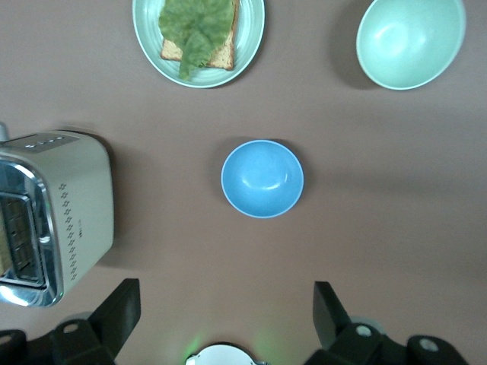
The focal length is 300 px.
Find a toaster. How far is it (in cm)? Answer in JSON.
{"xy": [56, 192], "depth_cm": 40.8}
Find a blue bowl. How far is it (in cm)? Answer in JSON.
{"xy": [262, 178], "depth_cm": 52.9}
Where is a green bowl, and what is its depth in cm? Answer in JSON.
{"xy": [409, 39], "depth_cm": 42.9}
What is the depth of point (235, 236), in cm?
58.5
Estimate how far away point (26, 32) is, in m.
0.490
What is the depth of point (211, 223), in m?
0.581
